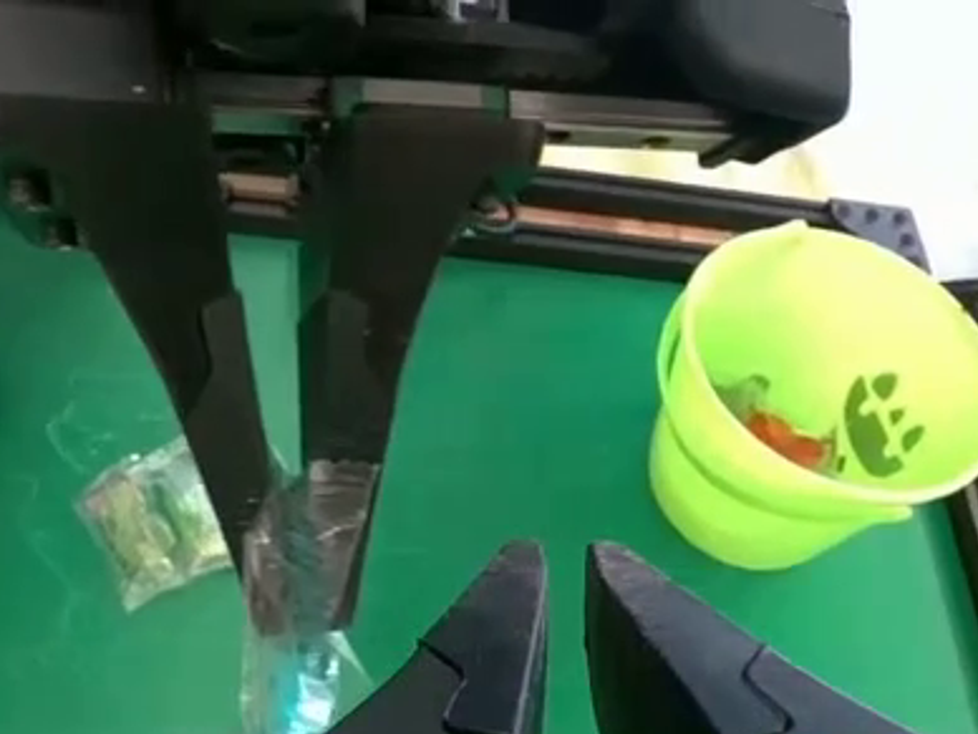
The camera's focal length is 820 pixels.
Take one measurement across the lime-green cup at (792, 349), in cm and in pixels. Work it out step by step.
Actual size ≈ 14.6 cm
Edge pixels: (745, 236), (868, 529)
Size in pixels = √((868 - 745)² + (529 - 236)²) = 318 px
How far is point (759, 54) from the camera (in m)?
0.121
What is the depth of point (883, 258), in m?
0.393
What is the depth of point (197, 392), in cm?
11.4
